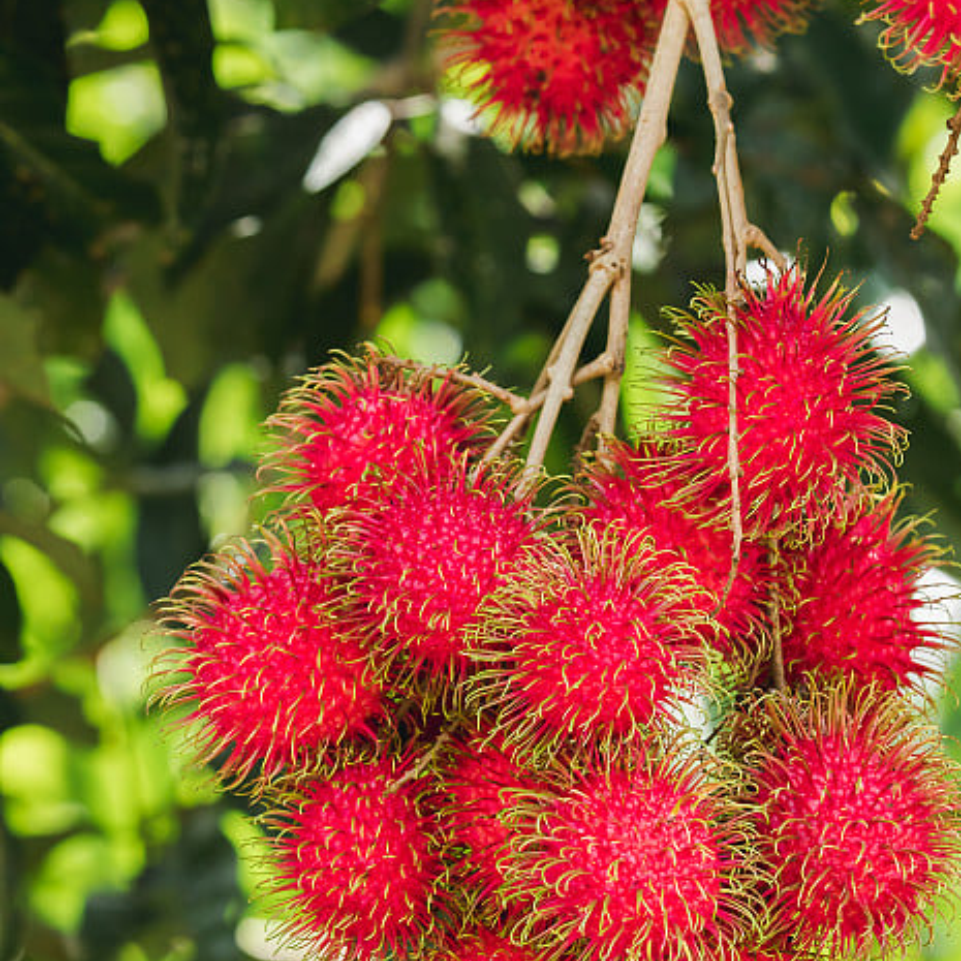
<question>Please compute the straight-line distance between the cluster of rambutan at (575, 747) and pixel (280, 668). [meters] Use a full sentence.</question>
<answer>The vector from the cluster of rambutan at (575, 747) to pixel (280, 668) has a length of 0.064 metres.</answer>
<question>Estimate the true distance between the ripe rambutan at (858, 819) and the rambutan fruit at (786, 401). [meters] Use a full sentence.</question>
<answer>A straight line from the ripe rambutan at (858, 819) to the rambutan fruit at (786, 401) would be 0.088 metres long.</answer>
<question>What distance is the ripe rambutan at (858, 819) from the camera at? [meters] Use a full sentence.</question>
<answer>Looking through the camera, the ripe rambutan at (858, 819) is about 0.499 metres away.</answer>
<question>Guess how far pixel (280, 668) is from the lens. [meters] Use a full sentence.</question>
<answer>Pixel (280, 668) sits 0.502 metres from the camera.</answer>
